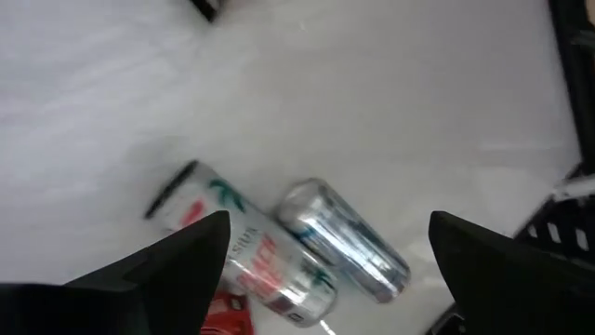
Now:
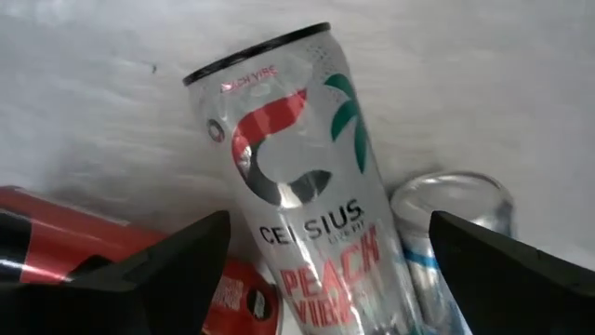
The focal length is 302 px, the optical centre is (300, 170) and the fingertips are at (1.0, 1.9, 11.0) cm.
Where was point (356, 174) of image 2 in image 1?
[242, 216]
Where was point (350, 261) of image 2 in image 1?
[263, 254]
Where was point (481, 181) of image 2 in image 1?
[309, 183]
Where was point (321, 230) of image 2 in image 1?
[241, 248]
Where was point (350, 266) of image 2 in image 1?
[263, 256]
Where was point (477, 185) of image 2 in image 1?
[305, 185]
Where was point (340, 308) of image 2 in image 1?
[269, 277]
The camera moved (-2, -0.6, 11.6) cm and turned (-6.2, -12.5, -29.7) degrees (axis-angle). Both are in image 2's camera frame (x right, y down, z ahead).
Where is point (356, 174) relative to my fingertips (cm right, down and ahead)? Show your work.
Match in image 1: (242, 216)
Lens distortion: small
Corrected for the turn = (242, 216) rotated by (6.2, 12.5, 29.7) degrees = (299, 166)
Disparity in x = 299 - 356 = -57 px
Pixels from centre = 299 - 300 = -1 px
Depth = (focal length * move right - pixels from centre * move ahead) / disparity = (302 * (-2) - (-1) * 11.6) / (-57) = (-604 - (-11.6)) / (-57) = -592.4 / (-57) = 10.4 cm
Right of the camera = (x - centre x) * depth / focal length = (356 - 300) * 10.4 / 302 = 1.9 cm
Down from the camera = (y - centre y) * depth / focal length = (174 - 170) * 10.4 / 302 = 0.1 cm
From the fingertips = (right, down, depth) - fingertips = (1.9, 0.1, 10.4) - (1.0, 1.9, 11.0) = (0.9, -1.8, -0.6) cm
Is that point where the fingertips would close? no
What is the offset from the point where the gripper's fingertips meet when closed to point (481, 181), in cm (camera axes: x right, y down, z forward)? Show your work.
Match in image 1: (309, 183)
Lens distortion: small
Corrected for the turn = (309, 183) rotated by (6.2, 12.5, 29.7) degrees = (374, 171)
Disparity in x = 374 - 481 = -107 px
Pixels from centre = 374 - 300 = 74 px
Depth = (focal length * move right - pixels from centre * move ahead) / disparity = (302 * (-2) - 74 * 11.6) / (-107) = (-604 - 858.4) / (-107) = -1462.4 / (-107) = 13.7 cm
Right of the camera = (x - centre x) * depth / focal length = (481 - 300) * 13.7 / 302 = 8.2 cm
Down from the camera = (y - centre y) * depth / focal length = (181 - 170) * 13.7 / 302 = 0.5 cm
From the fingertips = (right, down, depth) - fingertips = (8.2, 0.5, 13.7) - (1.0, 1.9, 11.0) = (7.2, -1.4, 2.7) cm
Is that point where the fingertips would close? no
